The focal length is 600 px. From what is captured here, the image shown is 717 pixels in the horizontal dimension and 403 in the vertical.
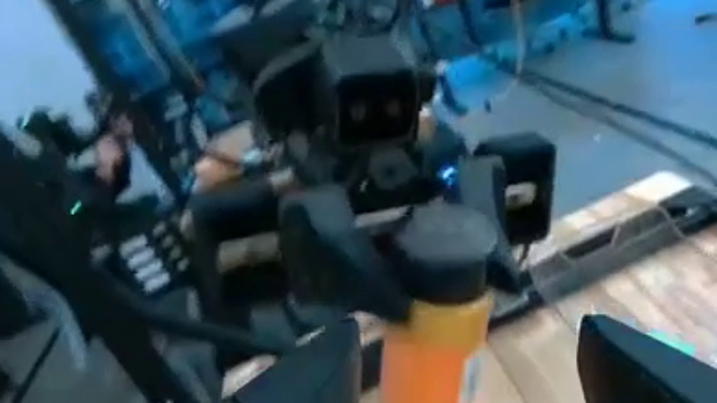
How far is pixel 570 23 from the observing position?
16.085 feet

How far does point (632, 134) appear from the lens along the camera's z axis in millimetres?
3045

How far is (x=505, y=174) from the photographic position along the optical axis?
29.7 cm

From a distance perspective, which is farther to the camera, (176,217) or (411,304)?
(176,217)

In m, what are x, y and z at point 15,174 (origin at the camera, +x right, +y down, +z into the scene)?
(-0.323, -0.024, 0.613)

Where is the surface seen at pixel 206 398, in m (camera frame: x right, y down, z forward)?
(-0.190, 0.248, 0.765)

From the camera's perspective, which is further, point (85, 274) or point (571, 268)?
point (571, 268)

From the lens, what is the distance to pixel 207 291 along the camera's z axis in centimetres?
28.1

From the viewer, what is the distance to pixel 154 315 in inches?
26.82

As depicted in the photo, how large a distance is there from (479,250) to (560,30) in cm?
515.5

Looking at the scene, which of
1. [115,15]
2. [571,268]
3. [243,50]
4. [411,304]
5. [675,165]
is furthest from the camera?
[115,15]

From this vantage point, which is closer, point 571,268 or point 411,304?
point 411,304

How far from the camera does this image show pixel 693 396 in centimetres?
7.1

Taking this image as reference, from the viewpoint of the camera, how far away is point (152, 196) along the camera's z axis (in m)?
1.995

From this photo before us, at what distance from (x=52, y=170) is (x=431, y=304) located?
1.831 metres

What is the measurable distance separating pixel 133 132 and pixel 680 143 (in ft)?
7.781

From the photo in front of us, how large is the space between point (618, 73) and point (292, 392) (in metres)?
4.337

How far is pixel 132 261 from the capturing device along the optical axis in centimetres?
182.4

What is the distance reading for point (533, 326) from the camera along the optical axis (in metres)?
0.728

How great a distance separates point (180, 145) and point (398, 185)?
76.09 inches

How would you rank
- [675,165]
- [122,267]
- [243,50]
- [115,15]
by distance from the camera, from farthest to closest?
[115,15] > [675,165] > [122,267] > [243,50]

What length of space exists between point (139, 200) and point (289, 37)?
5.915 feet

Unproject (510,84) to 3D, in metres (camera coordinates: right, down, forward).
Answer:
(1.175, -0.895, 4.594)
